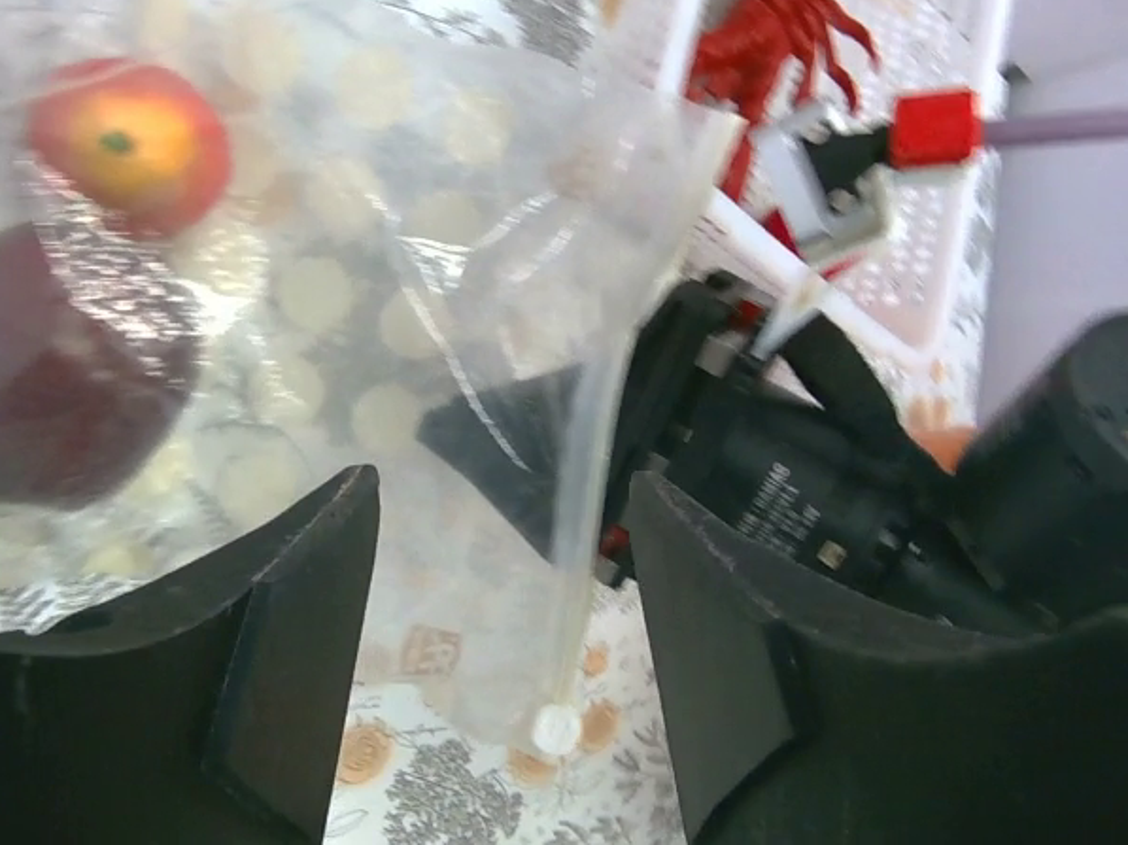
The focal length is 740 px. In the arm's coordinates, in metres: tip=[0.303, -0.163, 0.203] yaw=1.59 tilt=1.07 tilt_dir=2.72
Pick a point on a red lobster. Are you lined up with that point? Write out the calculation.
Red lobster: pixel (781, 21)
Where the gripper would land if lowered vertically: (220, 453)
Gap right in the picture ≈ 0.295 m
Gap up in the picture ≈ 0.250 m
Picture right, in the arm's axes = (cos(yaw), sin(yaw)) = (cos(1.59), sin(1.59)) = (-0.019, 1.000)
Picture up, in the arm's axes = (-sin(yaw), cos(yaw)) = (-1.000, -0.019)
Move = gap right × picture right + gap up × picture up = 0.295 × (-0.019, 1.000) + 0.250 × (-1.000, -0.019) = (-0.256, 0.290) m
Target = tip + move = (0.303, -0.163) + (-0.256, 0.290) = (0.047, 0.127) m
Length of the move = √((-0.256)² + 0.290²) = 0.387 m
Lined up (within 0.02 m)? 0.387 ≥ 0.02, so no
